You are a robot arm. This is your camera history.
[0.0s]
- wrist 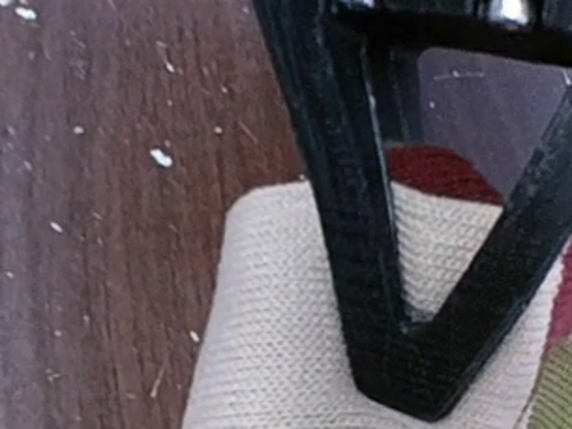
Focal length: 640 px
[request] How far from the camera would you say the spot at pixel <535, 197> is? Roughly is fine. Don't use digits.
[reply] Eight centimetres
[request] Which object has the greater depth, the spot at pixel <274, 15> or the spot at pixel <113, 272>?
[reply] The spot at pixel <113, 272>
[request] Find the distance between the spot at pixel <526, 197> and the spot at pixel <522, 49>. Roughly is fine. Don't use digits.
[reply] Two centimetres
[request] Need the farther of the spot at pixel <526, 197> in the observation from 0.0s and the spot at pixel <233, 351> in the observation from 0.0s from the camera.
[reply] The spot at pixel <233, 351> in the observation from 0.0s
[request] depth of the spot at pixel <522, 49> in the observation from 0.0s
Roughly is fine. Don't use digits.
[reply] Eight centimetres
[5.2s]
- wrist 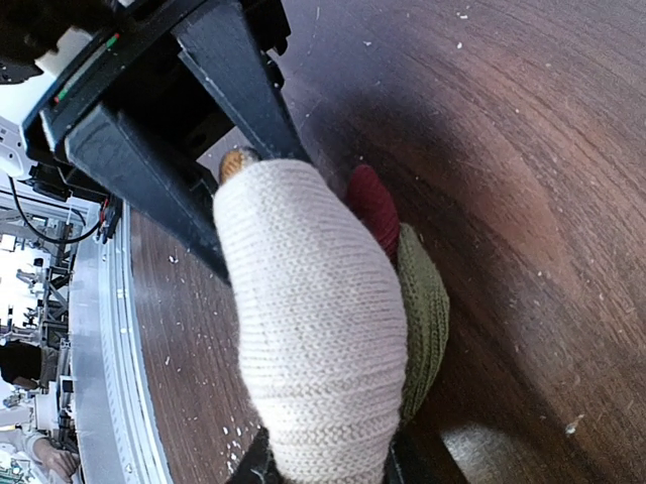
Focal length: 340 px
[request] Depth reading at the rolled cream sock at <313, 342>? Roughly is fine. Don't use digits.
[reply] Six centimetres
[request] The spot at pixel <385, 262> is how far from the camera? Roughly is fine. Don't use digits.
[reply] Eight centimetres
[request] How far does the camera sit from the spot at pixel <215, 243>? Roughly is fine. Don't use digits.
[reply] Nine centimetres
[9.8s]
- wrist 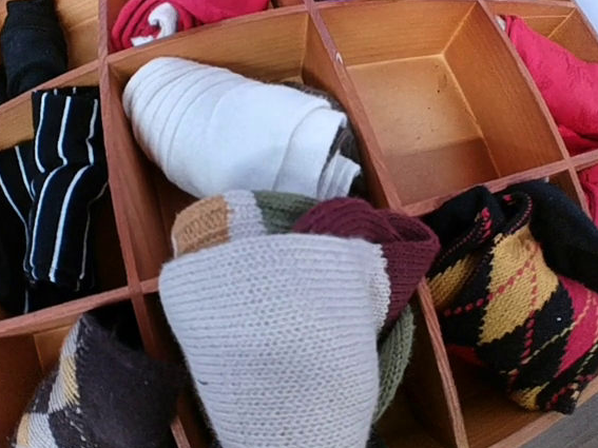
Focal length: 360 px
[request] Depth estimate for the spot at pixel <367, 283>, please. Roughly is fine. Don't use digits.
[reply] Seven centimetres
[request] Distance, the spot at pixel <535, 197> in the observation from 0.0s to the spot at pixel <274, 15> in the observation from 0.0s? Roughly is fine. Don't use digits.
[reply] Four centimetres
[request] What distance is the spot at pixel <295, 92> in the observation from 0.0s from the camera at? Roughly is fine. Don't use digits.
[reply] Nine centimetres
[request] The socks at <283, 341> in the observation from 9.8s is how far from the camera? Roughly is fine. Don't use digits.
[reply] Six centimetres
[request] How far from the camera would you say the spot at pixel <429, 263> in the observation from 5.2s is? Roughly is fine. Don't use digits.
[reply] Ten centimetres
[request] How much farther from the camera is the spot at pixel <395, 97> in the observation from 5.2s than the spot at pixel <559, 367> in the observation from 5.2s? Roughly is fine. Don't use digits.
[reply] Five centimetres
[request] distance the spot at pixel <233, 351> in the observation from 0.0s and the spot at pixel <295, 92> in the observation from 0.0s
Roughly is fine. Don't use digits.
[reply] Four centimetres
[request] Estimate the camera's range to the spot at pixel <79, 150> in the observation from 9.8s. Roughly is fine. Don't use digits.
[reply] Twelve centimetres
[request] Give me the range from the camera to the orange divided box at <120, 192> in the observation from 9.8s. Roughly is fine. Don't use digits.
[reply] Ten centimetres
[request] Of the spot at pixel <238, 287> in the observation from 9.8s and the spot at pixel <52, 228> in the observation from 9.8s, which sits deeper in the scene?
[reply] The spot at pixel <52, 228> in the observation from 9.8s
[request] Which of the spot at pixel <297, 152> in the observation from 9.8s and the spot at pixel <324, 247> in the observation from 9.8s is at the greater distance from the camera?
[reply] The spot at pixel <297, 152> in the observation from 9.8s
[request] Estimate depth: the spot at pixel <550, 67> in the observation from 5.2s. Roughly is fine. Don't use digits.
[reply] Eight centimetres
